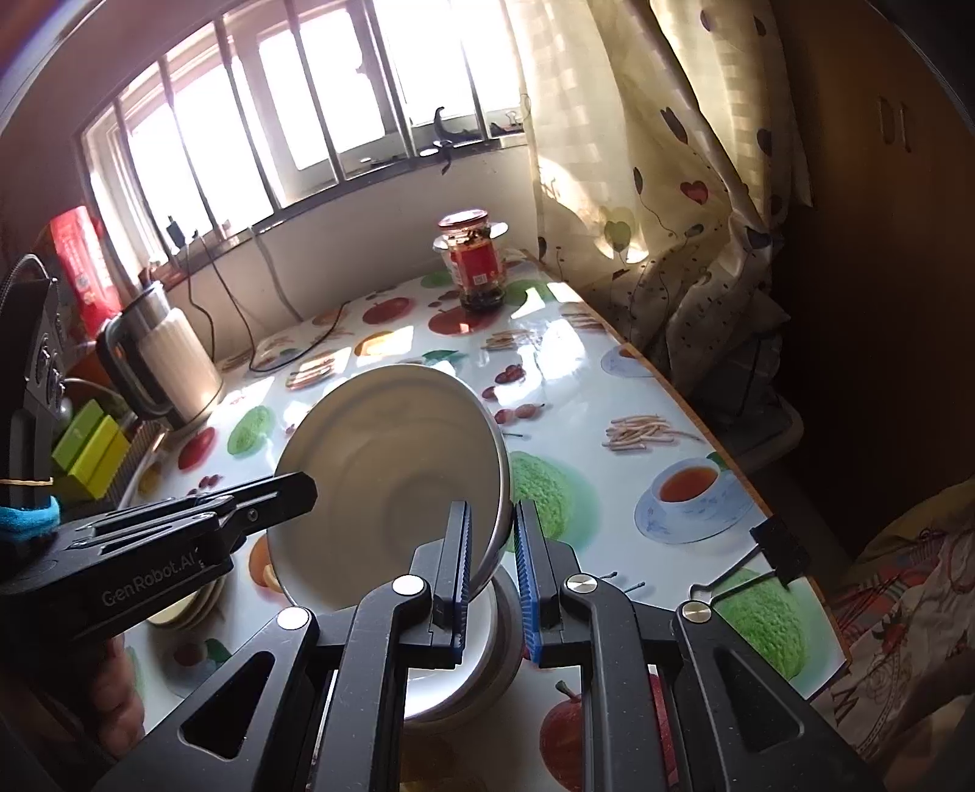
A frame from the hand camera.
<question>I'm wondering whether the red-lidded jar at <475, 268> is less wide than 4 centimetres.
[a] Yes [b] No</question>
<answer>b</answer>
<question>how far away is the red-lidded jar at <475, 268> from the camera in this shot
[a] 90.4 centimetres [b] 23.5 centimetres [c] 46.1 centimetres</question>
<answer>c</answer>
